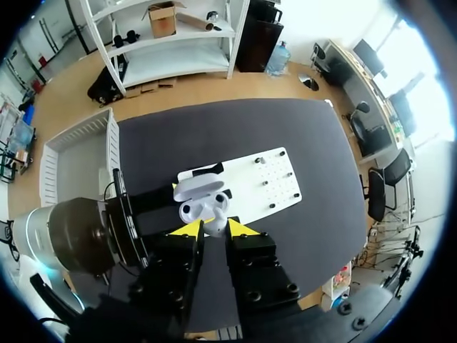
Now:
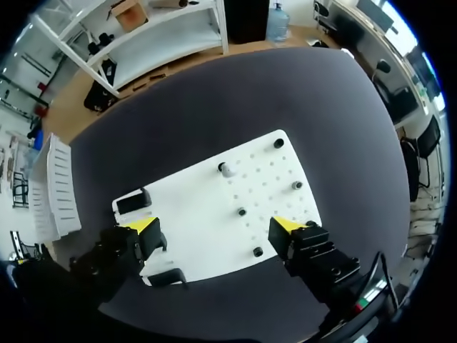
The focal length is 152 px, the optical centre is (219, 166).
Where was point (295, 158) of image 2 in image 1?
[289, 162]
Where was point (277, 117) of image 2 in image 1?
[281, 141]
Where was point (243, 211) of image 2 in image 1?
[266, 183]
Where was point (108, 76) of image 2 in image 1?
[120, 72]
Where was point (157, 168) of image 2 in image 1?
[217, 156]
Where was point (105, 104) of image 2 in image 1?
[109, 98]
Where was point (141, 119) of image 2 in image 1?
[204, 124]
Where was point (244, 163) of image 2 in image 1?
[266, 160]
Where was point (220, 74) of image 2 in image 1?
[253, 110]
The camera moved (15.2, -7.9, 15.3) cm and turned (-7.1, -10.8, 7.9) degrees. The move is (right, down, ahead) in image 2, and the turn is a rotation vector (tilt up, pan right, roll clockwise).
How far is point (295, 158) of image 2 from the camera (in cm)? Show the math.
In image 1: (289, 162)
Lens distortion: too large to triangulate
Depth by eye: about 19.0 cm
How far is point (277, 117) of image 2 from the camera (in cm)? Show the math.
In image 1: (281, 141)
Lens distortion: too large to triangulate
Depth by eye: about 20.7 cm
